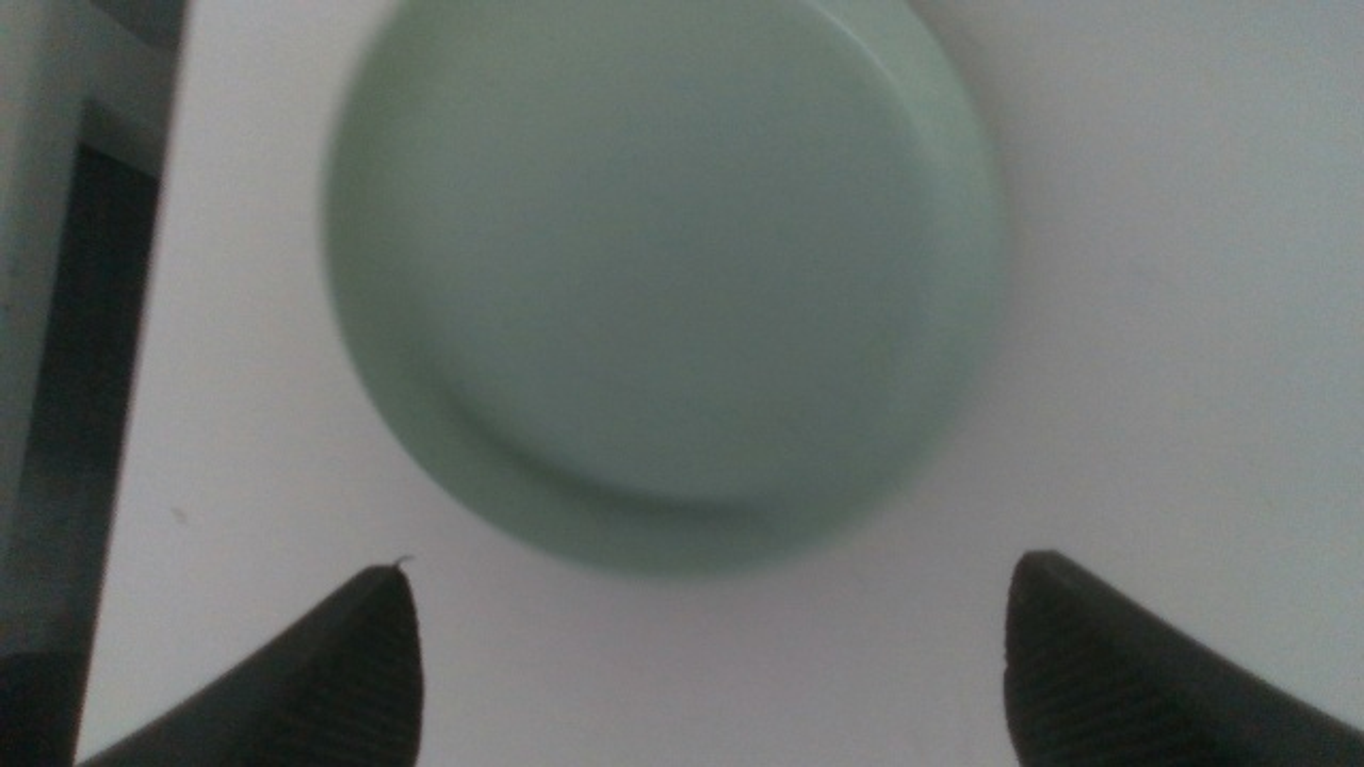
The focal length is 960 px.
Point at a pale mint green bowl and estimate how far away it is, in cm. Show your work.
Location: (666, 220)
Edge pixels: (331, 285), (998, 285)
Span in pixels = 998 − 331 = 667 px
True span ≈ 18.8 cm
Depth = focal length × true span / span in pixels = 960 × 18.8 / 667 = 27.1 cm
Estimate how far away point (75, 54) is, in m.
0.30
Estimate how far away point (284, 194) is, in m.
0.27
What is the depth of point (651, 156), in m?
0.28
